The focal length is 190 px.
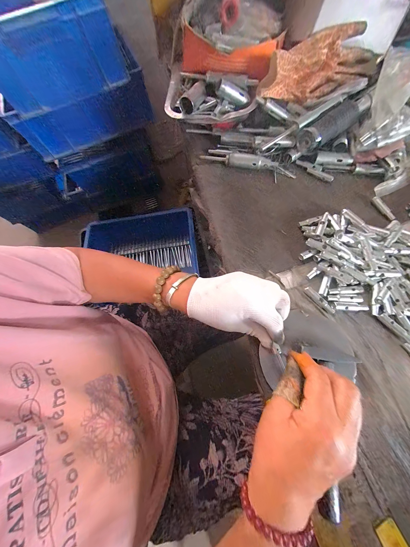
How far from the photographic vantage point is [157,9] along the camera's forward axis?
41.2 centimetres

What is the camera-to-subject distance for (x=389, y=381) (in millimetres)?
262

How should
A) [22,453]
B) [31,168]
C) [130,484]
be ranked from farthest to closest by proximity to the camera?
[31,168], [130,484], [22,453]

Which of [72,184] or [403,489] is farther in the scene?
[72,184]

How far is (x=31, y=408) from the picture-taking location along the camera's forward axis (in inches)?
7.10

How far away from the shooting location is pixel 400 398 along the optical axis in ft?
0.835

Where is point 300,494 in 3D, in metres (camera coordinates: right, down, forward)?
(0.080, 0.185, 0.162)

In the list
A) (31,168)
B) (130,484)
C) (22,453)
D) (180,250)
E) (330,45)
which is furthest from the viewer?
(31,168)

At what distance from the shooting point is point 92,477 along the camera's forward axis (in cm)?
19.7

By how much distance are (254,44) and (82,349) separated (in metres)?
0.569

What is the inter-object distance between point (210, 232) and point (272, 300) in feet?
0.566

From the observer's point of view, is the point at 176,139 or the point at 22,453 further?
the point at 176,139

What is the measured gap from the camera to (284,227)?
348 mm

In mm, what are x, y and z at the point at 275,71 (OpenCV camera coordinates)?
(122, -351, 335)

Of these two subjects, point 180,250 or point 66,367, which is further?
point 180,250

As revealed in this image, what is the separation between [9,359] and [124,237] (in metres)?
0.529

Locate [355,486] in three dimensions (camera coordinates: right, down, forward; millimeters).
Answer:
(176, 250, 227)

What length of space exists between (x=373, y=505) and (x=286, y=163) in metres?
0.519

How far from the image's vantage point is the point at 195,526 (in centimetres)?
32.7

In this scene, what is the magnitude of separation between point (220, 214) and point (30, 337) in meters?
0.322

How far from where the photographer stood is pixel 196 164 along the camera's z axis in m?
0.404

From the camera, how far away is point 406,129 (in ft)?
1.133

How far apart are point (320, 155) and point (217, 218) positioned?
247mm
